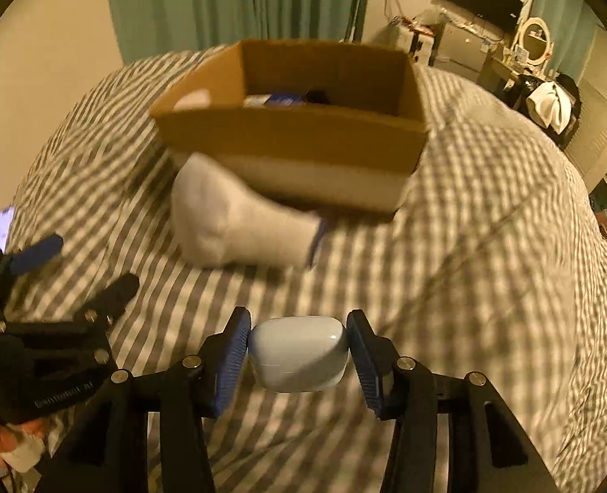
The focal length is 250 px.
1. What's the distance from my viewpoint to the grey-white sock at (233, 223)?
~0.173 meters.
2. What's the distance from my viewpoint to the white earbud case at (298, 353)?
~0.102 meters.
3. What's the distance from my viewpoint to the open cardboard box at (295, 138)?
~0.161 meters.
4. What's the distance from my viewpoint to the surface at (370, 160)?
~0.165 meters.
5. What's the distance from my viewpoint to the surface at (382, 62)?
~0.234 meters.
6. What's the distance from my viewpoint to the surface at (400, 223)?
~0.228 meters.
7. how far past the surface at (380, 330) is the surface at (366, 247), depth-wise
~0.037 meters.
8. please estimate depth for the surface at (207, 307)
~0.183 meters.
